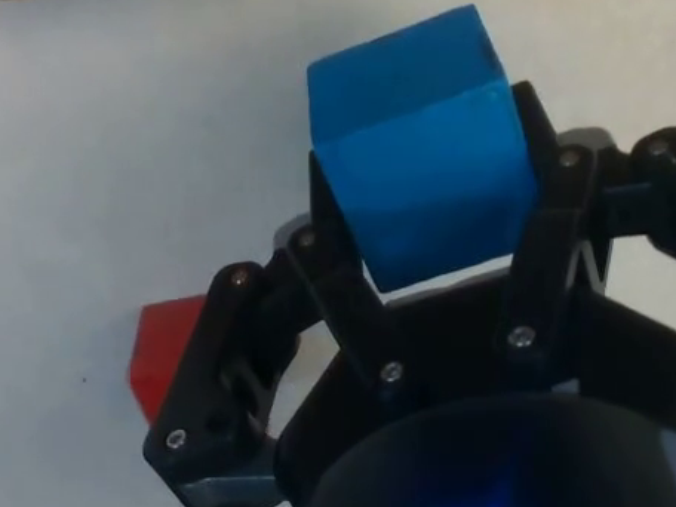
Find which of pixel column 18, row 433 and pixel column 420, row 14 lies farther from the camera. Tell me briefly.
It would be pixel column 18, row 433.

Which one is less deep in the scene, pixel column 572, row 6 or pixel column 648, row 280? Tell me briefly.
Should be pixel column 572, row 6.

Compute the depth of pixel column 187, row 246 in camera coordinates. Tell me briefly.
It's 15.5 inches away.

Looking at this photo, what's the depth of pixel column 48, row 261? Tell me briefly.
Pixel column 48, row 261 sits about 15.6 inches away.

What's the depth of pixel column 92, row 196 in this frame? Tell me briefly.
Roughly 14.9 inches from the viewpoint.

